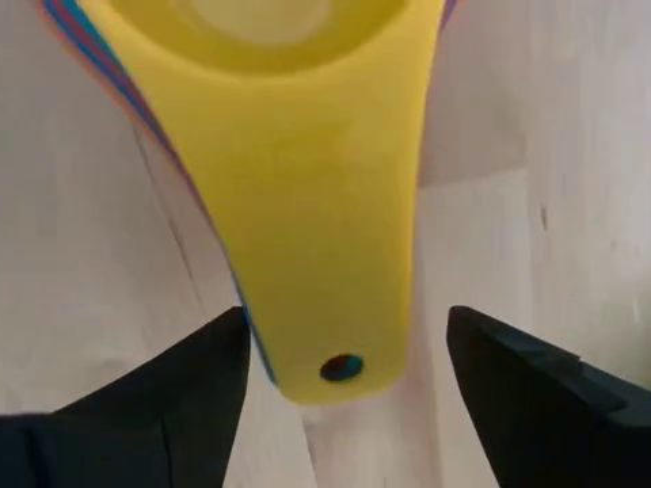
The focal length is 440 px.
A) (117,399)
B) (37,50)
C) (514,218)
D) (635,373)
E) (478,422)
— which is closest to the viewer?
(117,399)

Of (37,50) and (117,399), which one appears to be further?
(37,50)

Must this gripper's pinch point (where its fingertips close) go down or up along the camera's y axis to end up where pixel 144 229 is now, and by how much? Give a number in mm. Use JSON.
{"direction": "up", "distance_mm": 24}

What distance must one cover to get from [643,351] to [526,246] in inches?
2.73

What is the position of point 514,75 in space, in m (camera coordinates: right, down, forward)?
(0.060, -0.053, 0.140)

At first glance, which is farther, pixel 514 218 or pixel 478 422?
pixel 514 218

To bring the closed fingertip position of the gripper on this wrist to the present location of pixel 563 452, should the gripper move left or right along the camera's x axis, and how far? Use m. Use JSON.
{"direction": "right", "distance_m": 0.028}

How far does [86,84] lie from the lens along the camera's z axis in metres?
0.12

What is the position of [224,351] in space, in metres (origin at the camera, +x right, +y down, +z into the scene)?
(-0.019, 0.020, 0.081)

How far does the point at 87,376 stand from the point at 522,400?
0.13 metres

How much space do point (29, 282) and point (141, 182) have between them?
46 mm

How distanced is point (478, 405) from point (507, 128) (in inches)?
3.61

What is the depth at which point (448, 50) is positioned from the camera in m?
0.14

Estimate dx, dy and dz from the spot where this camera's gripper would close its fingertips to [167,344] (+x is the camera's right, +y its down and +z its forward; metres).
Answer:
(-0.059, 0.013, 0.031)

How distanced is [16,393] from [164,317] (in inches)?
2.07

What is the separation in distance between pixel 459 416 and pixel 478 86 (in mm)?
117

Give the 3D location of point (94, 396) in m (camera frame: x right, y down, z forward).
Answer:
(-0.033, 0.022, 0.061)

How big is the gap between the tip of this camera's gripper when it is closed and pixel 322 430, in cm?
6.7

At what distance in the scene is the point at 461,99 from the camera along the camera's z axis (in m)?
0.14

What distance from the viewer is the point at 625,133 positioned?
149 millimetres

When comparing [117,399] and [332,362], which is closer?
[117,399]

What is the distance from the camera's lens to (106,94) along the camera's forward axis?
123mm

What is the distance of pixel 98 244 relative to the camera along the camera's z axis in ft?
0.43

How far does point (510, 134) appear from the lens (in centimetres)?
14.3

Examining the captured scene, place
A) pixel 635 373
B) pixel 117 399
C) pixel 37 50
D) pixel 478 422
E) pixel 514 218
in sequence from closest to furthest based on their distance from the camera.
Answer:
pixel 117 399 < pixel 478 422 < pixel 37 50 < pixel 514 218 < pixel 635 373

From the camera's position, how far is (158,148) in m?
0.13

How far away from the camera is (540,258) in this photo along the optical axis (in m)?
0.15
